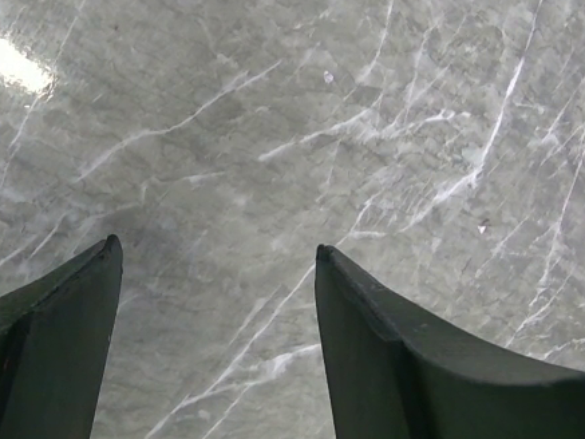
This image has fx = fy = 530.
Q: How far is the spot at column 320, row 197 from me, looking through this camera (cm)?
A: 32.8 cm
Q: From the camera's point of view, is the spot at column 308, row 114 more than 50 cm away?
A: no
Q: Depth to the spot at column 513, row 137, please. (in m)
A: 0.408 m
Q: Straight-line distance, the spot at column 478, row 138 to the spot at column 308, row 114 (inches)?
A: 5.7 in
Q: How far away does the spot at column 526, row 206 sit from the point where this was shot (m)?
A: 0.430 m
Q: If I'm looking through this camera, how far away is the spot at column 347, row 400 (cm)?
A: 11.6 cm
